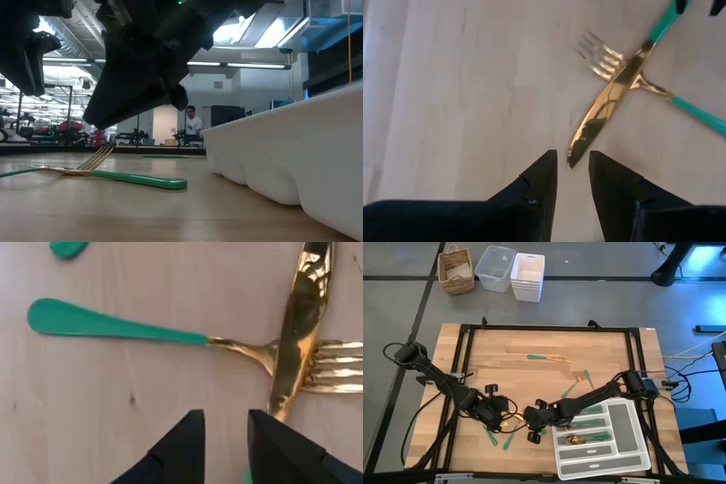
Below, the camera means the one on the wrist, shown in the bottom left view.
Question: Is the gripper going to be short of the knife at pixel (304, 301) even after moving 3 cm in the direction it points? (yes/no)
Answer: yes

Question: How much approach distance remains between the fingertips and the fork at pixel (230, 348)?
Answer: 0.066 m in the pointing direction.

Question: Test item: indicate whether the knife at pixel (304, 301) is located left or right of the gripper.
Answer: Right, no doubt.

